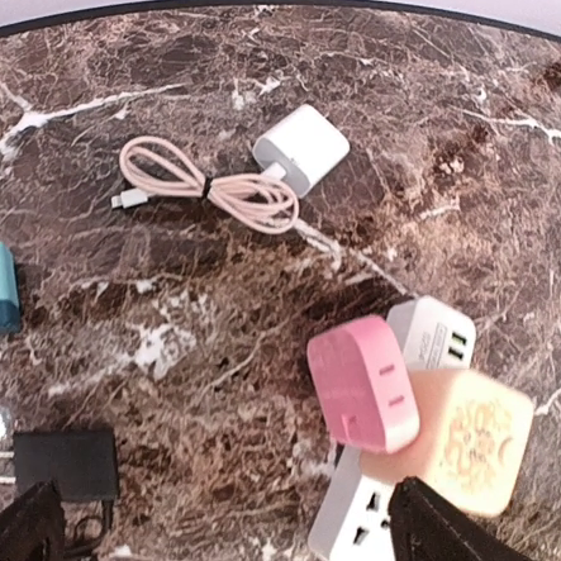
Q: If you kept only the pixel columns with index above width / 2, would the cream socket block at (467, 448) still be visible?
A: Yes
Q: Relative to the cream socket block at (467, 448), is steering to the left a move away from or toward it?
A: Away from
Q: Cutting away the image from the top down, is the white plug at (304, 143) gone before the cream socket block at (467, 448)?
A: Yes
Q: If a ripple spread out evenly in all directions from the camera, which object would it pass second, the pink plug at (357, 369) or the white plug at (304, 143)?
A: The white plug
